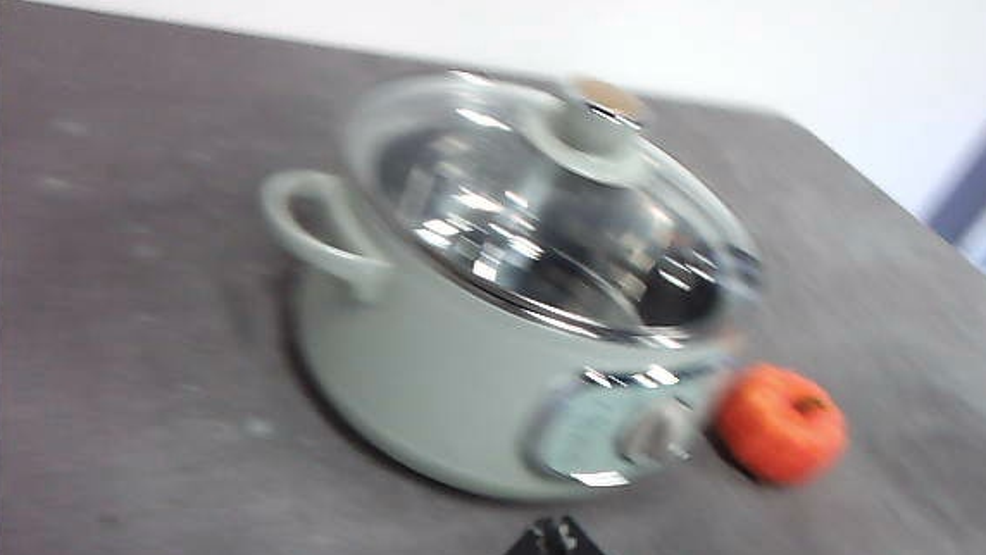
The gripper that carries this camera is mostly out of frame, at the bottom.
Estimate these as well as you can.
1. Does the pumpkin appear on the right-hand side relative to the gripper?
yes
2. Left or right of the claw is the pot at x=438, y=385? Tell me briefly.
Left.
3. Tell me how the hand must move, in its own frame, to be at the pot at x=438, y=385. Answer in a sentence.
It's 5.3 cm to the left, 5.5 cm down and 22.4 cm forward in the gripper's frame.
